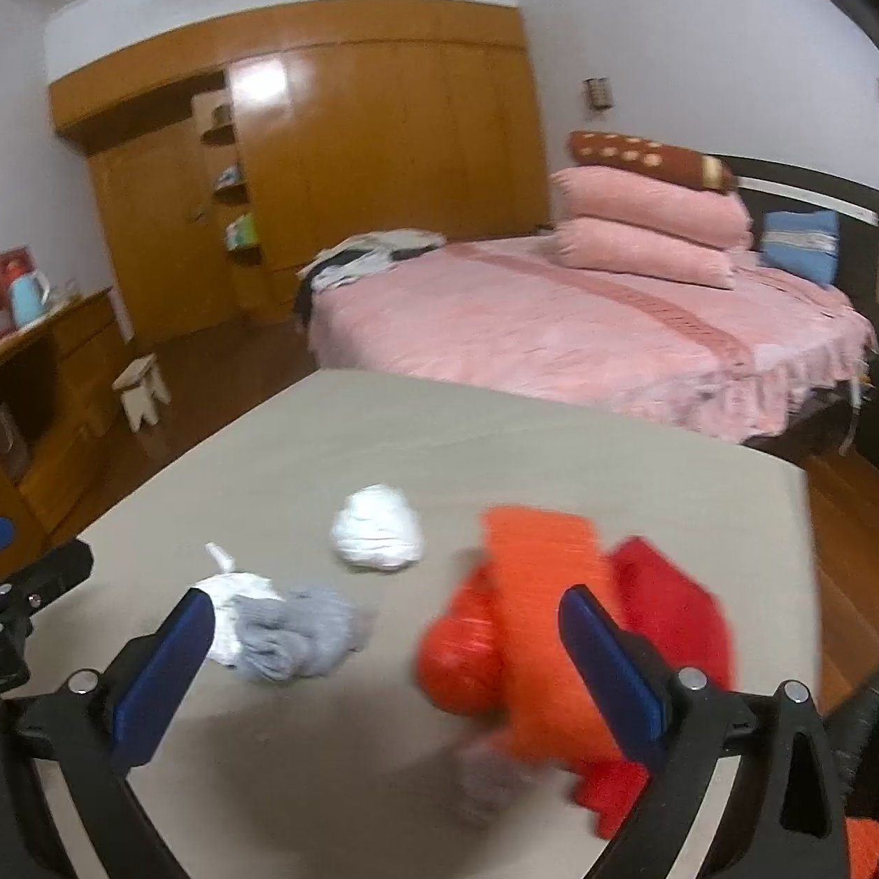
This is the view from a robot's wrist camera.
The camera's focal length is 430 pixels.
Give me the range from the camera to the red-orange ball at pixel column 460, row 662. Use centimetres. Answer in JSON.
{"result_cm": 17.3}
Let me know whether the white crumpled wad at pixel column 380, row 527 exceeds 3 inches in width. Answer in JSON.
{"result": false}
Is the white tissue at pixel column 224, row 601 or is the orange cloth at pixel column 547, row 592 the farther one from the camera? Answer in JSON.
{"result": "white tissue"}
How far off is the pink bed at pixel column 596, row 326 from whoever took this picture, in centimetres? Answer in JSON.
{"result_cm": 71.5}
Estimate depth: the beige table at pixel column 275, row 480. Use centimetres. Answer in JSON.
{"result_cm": 36.8}
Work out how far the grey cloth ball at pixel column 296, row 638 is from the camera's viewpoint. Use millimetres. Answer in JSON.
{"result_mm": 186}
